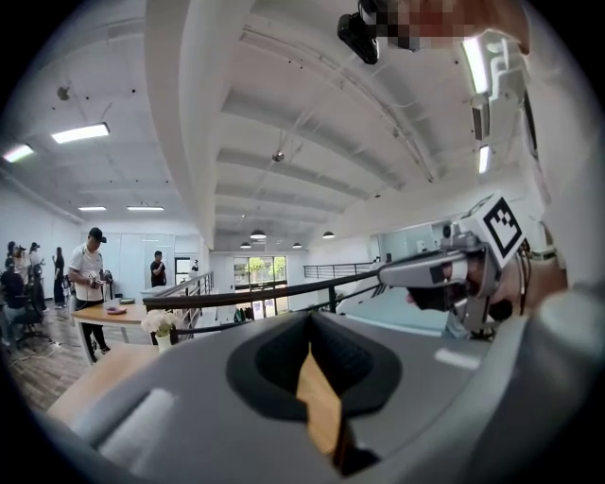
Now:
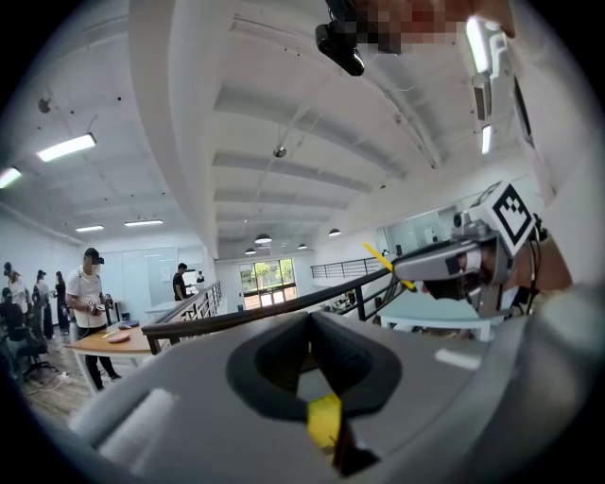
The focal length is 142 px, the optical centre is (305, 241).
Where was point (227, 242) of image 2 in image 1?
[223, 234]
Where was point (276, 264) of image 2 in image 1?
[270, 260]
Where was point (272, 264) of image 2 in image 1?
[267, 260]
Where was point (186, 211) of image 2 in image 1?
[188, 203]
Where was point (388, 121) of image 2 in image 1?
[386, 134]
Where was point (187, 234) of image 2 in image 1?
[186, 224]
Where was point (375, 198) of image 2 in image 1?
[371, 205]
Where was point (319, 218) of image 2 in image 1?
[315, 220]
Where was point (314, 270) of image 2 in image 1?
[306, 270]
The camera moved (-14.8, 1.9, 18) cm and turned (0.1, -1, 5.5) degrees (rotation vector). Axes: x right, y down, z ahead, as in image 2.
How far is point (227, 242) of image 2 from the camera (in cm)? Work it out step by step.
In image 1: (223, 234)
Lens distortion: too large to triangulate
Estimated depth ≈ 633.9 cm
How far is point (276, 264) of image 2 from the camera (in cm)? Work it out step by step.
In image 1: (270, 260)
Lens distortion: small
With the camera's turn undone = (270, 260) rotated by (-0.1, 1, -5.5) degrees = (275, 263)
Parallax in x = 275 − 276 = -1 px, too small to triangulate
Estimated depth ≈ 651.4 cm
